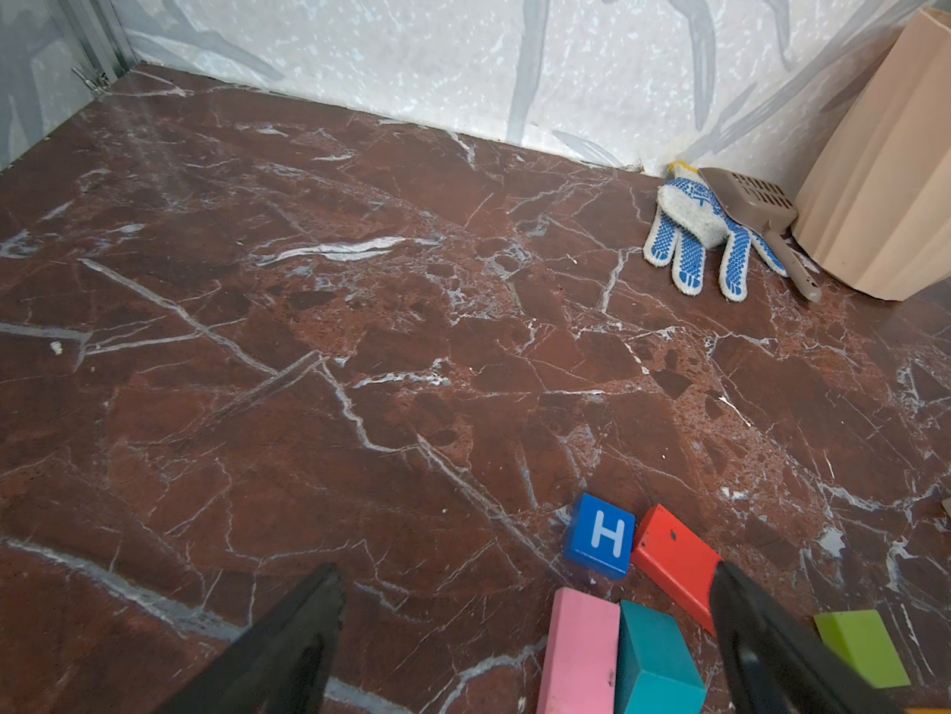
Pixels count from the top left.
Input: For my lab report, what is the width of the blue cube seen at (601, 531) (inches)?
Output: Around 1.3 inches across.
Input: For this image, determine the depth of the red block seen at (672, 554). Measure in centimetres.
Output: That's 20.8 centimetres.
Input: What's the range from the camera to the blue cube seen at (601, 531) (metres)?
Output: Roughly 0.206 metres from the viewpoint.
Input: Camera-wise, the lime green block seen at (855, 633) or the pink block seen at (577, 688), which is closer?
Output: The pink block, I think.
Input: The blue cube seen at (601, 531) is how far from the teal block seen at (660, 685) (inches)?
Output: Approximately 2.4 inches.
